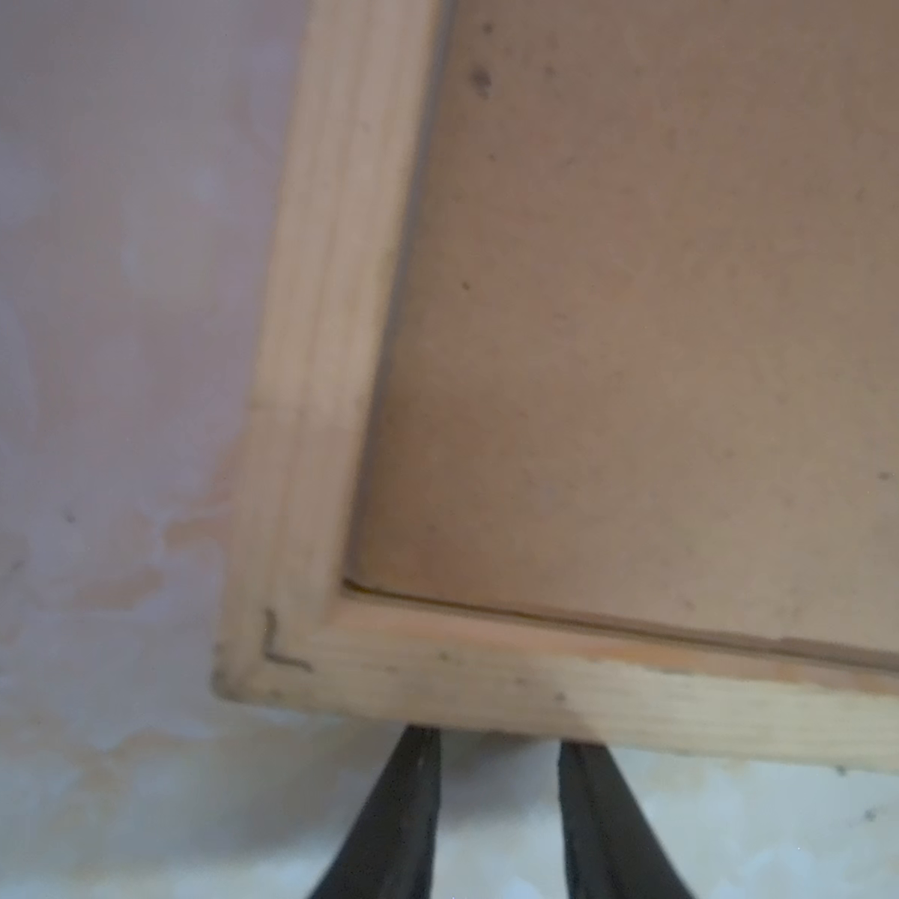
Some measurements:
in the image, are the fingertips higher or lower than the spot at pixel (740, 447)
lower
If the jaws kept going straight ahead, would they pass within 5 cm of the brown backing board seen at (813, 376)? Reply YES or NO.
NO
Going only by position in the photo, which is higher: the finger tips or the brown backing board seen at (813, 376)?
the brown backing board seen at (813, 376)
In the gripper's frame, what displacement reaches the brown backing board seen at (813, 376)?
right 5.8 cm, up 5.8 cm, forward 2.4 cm
